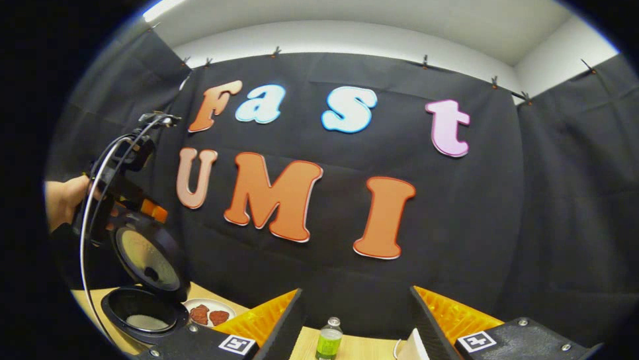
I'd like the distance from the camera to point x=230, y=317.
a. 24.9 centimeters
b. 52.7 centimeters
b
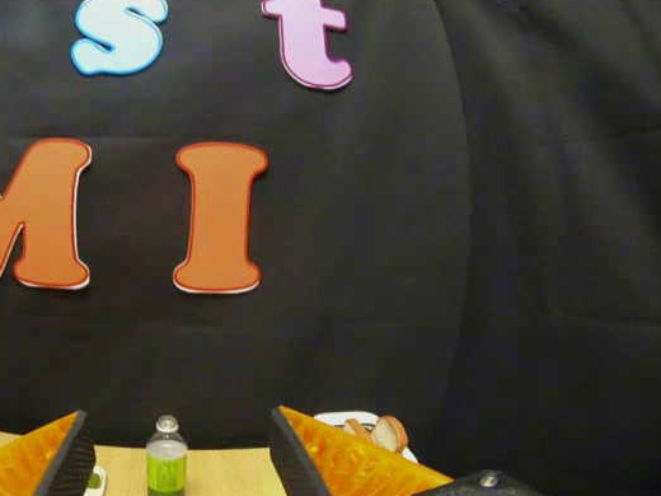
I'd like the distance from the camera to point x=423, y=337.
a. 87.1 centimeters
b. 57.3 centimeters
a
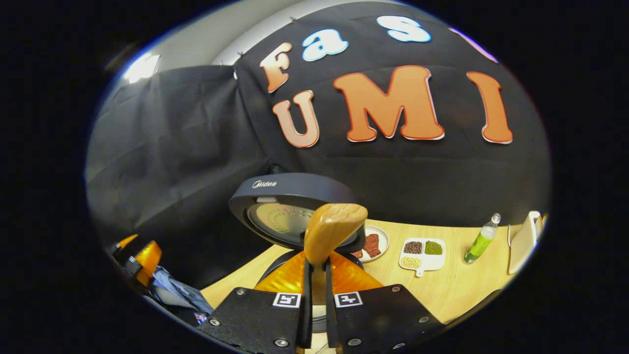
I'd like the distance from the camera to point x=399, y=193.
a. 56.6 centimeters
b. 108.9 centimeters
a
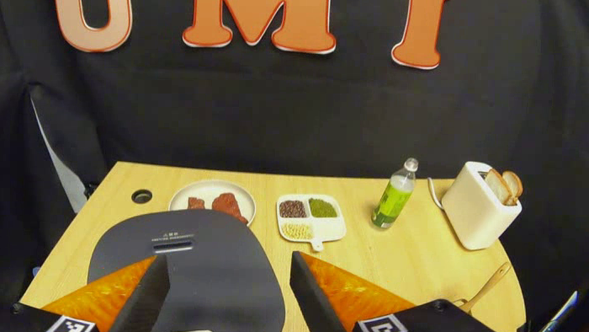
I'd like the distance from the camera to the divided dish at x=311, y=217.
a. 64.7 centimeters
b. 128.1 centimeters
a
